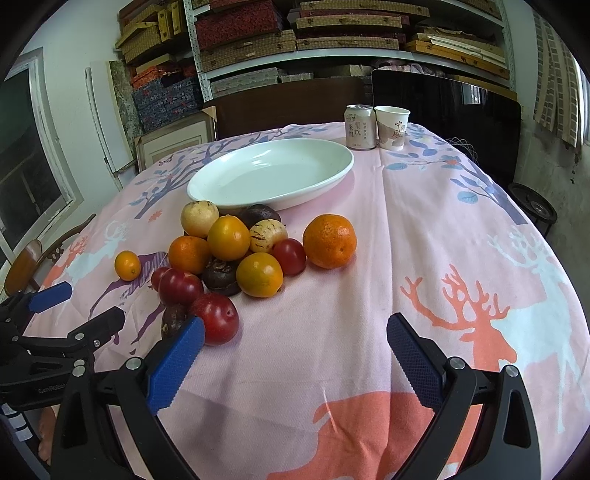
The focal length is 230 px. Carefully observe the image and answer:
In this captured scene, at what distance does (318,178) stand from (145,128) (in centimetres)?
163.5

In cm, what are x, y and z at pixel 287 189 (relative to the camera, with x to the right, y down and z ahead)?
(-1.3, -8.6, 30.7)

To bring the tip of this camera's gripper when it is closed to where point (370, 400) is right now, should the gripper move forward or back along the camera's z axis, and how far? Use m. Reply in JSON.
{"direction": "back", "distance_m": 0.018}

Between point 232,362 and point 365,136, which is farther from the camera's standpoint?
point 365,136

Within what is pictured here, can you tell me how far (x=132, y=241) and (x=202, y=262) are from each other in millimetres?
197

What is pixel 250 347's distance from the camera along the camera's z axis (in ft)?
0.51

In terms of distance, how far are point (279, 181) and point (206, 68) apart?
1.18 m

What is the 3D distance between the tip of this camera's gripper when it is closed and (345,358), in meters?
0.05

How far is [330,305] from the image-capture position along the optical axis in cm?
17.3

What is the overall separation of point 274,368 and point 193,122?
138.2 cm

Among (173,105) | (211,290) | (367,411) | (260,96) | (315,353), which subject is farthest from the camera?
(173,105)

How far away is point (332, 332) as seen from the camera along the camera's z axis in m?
0.15

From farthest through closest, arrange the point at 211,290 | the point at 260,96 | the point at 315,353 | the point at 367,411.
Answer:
the point at 260,96, the point at 211,290, the point at 315,353, the point at 367,411

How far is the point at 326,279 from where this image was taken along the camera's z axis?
19.4 centimetres

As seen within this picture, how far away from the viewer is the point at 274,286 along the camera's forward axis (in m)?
0.18

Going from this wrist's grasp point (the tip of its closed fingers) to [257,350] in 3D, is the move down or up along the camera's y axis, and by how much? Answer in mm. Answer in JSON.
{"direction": "down", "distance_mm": 35}

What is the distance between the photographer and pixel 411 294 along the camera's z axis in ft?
0.54

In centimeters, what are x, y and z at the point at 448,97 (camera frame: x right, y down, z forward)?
(76.1, -77.5, 74.6)

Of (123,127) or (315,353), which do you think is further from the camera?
(123,127)

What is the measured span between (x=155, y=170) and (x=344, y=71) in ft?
3.46

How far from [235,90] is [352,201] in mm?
1212

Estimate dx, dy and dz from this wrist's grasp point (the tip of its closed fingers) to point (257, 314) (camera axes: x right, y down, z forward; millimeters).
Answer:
(-33, 14, 49)

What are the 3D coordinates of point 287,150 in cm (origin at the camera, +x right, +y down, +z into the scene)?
(-1.7, -19.6, 40.9)

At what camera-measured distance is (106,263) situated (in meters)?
0.26

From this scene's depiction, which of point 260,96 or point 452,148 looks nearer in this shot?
point 452,148

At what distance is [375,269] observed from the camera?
190 millimetres

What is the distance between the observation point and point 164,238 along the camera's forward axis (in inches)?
11.04
